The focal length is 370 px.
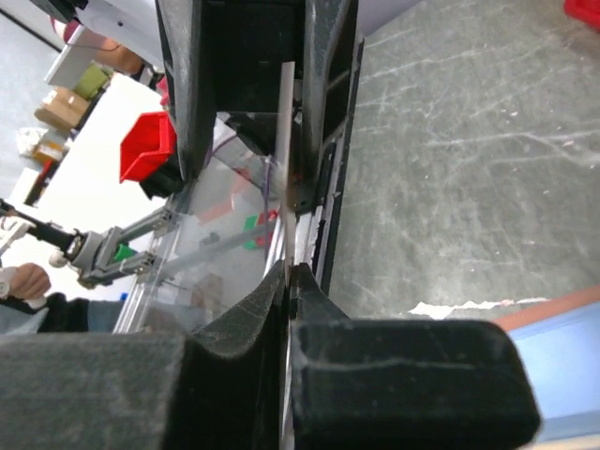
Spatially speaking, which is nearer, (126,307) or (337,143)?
(337,143)

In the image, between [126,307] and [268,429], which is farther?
[126,307]

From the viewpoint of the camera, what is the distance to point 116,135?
2.47 m

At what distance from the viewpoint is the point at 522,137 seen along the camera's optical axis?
0.34m

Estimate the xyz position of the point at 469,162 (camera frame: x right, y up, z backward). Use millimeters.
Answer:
(165, 61, -374)

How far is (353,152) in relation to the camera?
1.689ft

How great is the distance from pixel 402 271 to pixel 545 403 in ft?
0.52

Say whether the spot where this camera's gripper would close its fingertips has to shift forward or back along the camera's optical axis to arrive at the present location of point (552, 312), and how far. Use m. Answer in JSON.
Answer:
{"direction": "forward", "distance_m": 0.106}

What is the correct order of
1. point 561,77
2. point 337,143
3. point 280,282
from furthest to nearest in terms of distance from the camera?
point 337,143 → point 561,77 → point 280,282

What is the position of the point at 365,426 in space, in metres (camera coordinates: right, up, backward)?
(0.005, -0.016, -0.028)

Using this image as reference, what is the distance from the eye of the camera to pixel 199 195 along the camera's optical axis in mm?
873

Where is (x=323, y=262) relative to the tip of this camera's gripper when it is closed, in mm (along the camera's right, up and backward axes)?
(24, -33, -302)

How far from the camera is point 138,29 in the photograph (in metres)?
0.40

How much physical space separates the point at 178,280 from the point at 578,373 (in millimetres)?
670

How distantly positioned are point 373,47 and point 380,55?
0.04 meters

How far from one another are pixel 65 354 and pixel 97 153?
2.77 meters

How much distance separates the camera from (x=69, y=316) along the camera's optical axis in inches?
40.27

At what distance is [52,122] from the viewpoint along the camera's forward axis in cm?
261.6

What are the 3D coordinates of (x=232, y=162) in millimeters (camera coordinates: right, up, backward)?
(-164, 132, -814)

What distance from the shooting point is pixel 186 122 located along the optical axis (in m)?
0.12

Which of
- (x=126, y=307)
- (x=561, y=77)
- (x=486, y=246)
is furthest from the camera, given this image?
(x=126, y=307)

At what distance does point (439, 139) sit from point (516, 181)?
0.11m

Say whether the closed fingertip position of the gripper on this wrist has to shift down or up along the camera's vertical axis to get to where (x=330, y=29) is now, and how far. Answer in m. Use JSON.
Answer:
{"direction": "up", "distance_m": 0.088}

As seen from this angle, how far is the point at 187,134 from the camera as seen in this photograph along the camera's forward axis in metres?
0.12

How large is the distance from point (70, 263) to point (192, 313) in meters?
0.56

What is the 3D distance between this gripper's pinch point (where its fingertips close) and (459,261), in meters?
0.23

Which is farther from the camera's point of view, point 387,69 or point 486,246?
point 387,69
